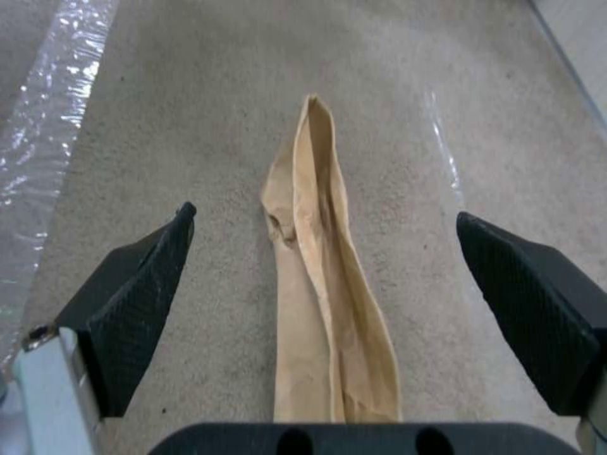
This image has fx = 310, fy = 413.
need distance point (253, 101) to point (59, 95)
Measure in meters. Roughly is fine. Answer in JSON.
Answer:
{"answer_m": 0.15}
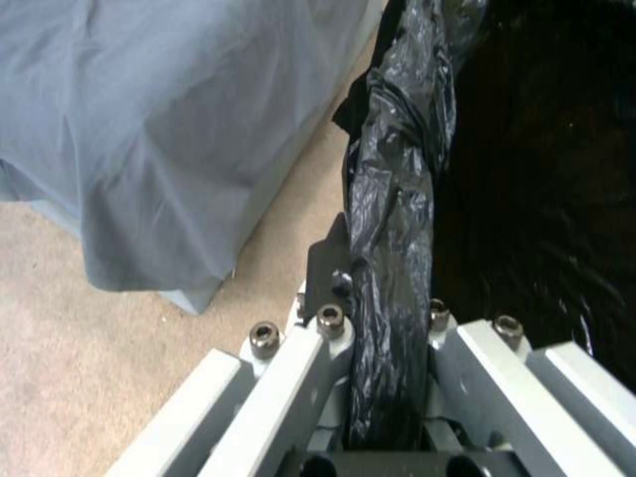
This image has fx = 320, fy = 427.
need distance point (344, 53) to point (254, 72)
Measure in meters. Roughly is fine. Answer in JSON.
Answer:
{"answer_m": 0.26}
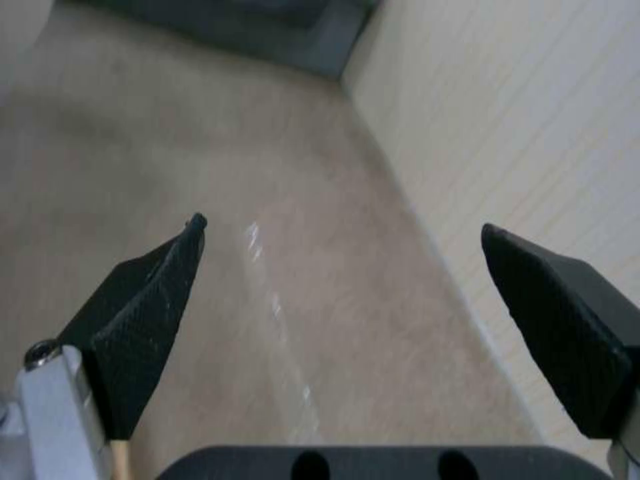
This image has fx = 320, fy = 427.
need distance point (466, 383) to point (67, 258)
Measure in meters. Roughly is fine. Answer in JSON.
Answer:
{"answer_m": 0.53}
